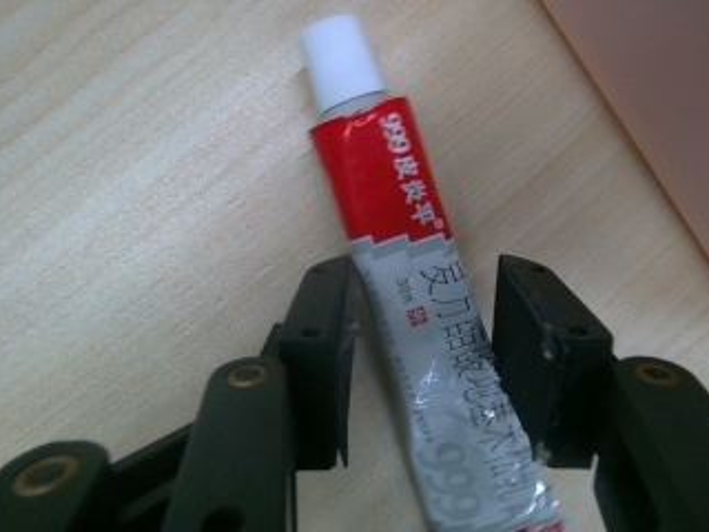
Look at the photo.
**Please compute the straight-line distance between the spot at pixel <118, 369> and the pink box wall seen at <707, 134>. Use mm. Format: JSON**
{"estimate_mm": 134}

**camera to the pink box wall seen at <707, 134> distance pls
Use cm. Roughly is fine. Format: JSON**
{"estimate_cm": 10}

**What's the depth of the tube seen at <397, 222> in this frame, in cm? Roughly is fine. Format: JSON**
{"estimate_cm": 9}

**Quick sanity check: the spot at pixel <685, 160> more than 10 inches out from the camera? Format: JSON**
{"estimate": false}

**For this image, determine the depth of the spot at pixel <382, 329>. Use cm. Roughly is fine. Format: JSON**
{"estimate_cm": 10}

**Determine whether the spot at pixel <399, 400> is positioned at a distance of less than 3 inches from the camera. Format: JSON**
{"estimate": false}

